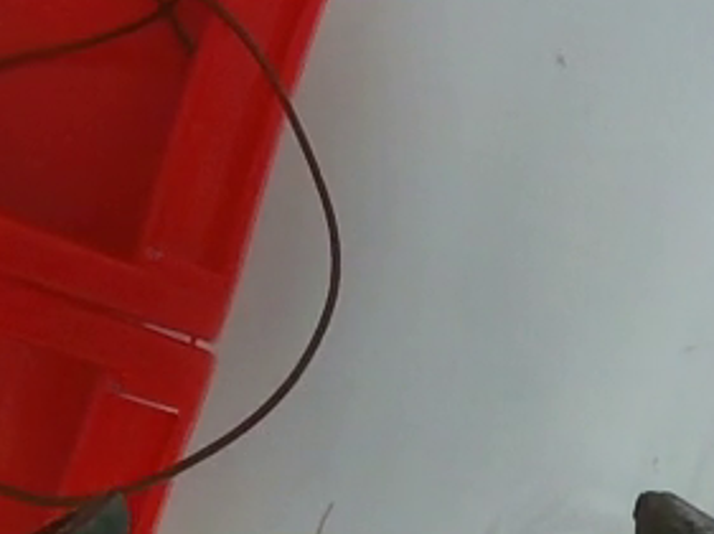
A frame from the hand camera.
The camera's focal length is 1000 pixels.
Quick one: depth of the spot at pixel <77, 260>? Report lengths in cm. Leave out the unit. 19.6
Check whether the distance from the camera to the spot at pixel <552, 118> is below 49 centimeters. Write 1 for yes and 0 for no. 1
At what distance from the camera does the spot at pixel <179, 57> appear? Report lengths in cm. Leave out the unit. 26.7
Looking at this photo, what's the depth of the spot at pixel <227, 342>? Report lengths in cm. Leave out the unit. 26.0
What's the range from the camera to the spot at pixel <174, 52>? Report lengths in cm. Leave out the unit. 26.7
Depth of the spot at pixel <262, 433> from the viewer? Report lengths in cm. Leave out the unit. 25.7
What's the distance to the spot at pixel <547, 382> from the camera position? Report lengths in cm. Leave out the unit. 26.2
